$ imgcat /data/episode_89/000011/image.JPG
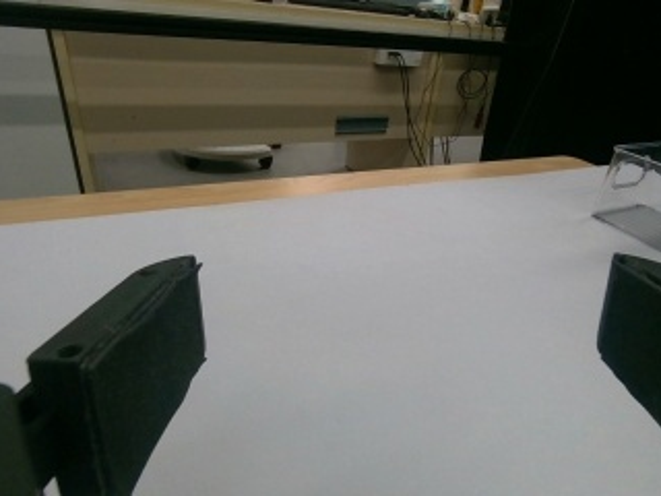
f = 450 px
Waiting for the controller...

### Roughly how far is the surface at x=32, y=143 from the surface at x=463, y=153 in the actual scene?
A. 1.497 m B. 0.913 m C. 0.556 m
A.

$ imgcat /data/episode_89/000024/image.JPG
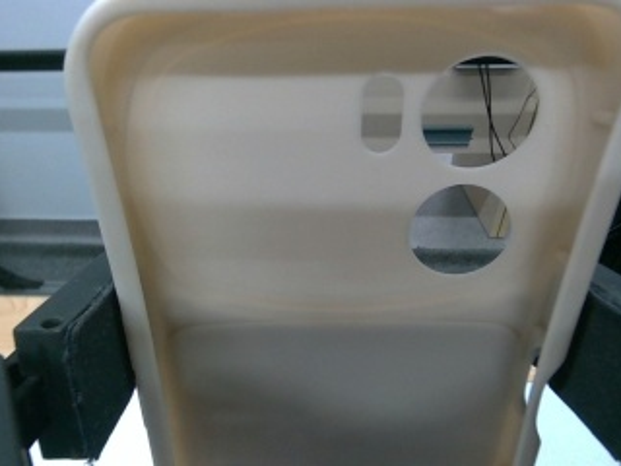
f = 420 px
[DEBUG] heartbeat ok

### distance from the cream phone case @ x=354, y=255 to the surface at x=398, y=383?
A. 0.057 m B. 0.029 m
B.

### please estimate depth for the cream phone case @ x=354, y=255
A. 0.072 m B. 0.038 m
A.

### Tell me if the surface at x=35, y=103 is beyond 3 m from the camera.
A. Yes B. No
B.

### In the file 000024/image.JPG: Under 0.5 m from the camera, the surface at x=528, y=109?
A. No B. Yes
A.

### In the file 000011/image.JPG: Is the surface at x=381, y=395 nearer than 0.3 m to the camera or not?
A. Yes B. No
A.

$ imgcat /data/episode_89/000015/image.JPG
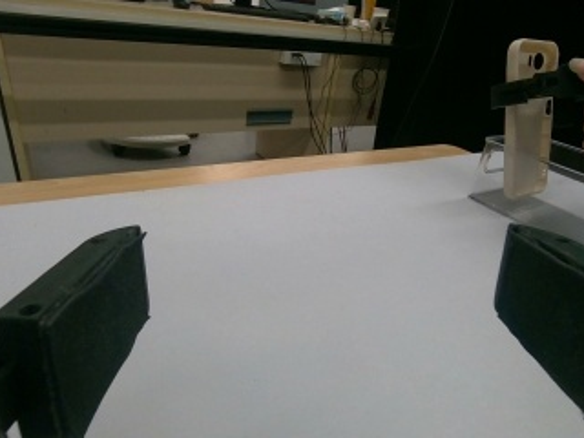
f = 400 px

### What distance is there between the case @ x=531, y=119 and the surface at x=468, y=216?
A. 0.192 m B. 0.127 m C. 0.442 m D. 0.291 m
B.

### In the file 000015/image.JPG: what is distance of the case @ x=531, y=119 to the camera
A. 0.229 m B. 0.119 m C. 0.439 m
C.

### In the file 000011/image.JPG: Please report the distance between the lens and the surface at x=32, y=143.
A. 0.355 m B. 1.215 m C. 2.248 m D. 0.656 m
B.

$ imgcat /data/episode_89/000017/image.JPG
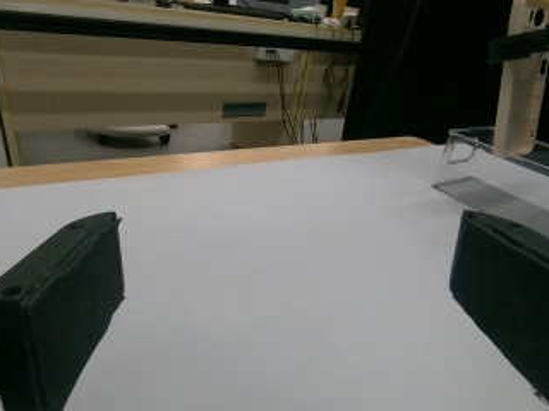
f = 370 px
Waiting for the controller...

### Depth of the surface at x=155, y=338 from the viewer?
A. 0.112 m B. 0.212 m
B.

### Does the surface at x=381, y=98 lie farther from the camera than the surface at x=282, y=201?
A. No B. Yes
B.

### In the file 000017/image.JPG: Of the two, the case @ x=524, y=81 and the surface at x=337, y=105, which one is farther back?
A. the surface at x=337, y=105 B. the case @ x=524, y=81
A.

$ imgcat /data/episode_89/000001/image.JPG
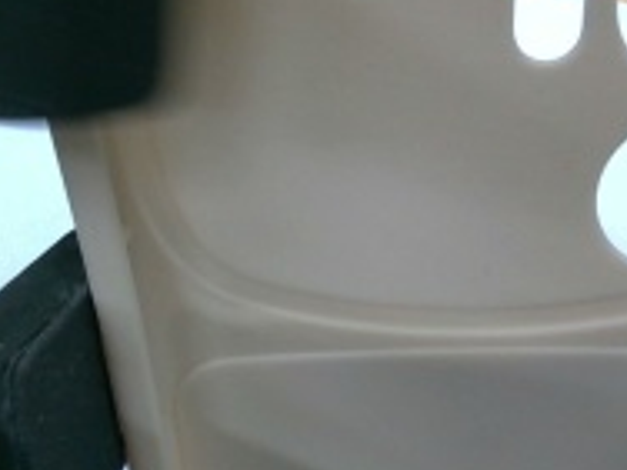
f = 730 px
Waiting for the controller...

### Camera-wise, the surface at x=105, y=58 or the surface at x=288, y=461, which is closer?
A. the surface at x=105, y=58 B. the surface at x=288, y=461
A.

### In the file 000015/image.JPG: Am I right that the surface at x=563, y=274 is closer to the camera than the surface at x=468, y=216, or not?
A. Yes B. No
A.

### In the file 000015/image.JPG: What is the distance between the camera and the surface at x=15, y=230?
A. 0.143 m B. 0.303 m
B.

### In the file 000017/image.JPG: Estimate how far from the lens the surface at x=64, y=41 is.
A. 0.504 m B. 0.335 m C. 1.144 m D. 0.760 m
C.

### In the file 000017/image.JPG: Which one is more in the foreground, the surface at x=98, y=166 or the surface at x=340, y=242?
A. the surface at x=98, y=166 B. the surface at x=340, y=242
B.

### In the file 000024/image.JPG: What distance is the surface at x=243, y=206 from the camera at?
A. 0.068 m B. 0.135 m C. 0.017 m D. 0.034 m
A.

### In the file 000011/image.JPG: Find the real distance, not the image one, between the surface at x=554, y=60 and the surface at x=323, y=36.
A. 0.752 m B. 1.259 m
A.

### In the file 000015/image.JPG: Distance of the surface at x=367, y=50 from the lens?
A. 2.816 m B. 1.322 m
B.

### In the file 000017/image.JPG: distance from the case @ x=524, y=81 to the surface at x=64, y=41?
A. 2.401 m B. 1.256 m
B.

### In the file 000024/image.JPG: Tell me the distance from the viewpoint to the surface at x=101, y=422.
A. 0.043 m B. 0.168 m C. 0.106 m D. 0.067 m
D.

